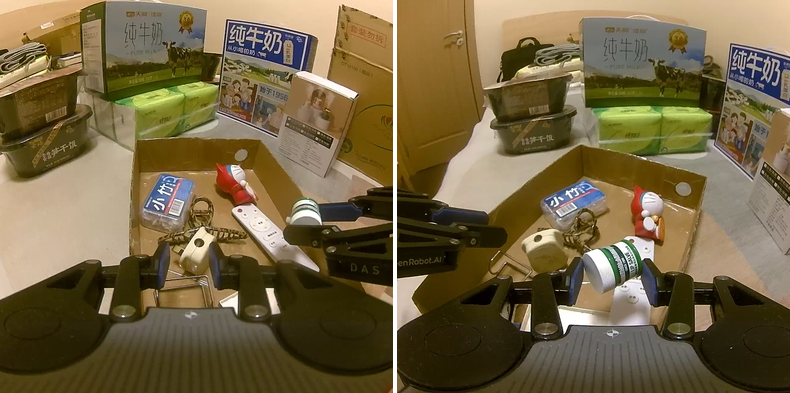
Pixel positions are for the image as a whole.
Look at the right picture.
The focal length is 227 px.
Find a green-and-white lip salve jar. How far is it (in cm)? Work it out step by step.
Position in the image: (613, 266)
Edge pixels: (606, 246), (621, 285)
Span in the image = √((621 - 606)² + (285 - 246)²) = 42 px
True span ≈ 2.5 cm
Distance = focal length × true span / span in the image = 227 × 2.5 / 42 = 13.5 cm
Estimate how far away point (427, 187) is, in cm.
130.5
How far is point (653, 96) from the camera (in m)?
0.442
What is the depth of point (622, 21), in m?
0.324
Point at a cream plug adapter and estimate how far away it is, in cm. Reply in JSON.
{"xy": [544, 251], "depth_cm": 22.5}
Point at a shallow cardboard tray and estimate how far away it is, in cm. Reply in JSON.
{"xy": [540, 178], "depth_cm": 29.5}
